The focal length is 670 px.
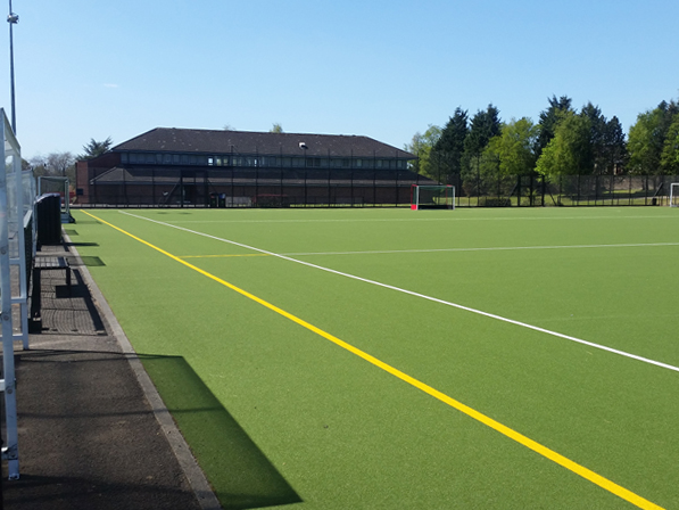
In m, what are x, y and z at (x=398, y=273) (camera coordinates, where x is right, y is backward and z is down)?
(1.17, -13.17, 0.37)

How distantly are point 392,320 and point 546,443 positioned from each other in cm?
419

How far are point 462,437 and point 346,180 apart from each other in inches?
2778

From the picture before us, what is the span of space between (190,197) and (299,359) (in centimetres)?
6020

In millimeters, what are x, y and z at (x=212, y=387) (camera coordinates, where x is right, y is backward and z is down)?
(-1097, -5893, 1146)

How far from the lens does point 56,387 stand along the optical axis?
5.84 meters

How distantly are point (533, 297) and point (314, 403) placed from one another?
589cm

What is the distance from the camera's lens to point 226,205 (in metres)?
59.5

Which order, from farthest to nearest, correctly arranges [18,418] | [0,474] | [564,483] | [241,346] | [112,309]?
[112,309], [241,346], [18,418], [564,483], [0,474]

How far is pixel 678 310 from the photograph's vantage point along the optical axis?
9.24 m

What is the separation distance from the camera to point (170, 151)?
7443 cm

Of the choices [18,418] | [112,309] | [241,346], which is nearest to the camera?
[18,418]

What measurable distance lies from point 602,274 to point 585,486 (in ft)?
32.5

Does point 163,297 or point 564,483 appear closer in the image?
point 564,483

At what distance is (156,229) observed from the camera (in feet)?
87.1

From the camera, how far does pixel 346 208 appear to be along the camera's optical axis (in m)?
54.5

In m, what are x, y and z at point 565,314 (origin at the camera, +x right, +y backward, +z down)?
(3.07, -8.95, 0.81)

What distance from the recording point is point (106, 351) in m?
7.09

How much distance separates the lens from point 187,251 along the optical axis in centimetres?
1767

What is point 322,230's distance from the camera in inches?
1023

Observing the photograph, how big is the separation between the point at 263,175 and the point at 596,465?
2633 inches

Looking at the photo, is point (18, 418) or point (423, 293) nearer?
point (18, 418)
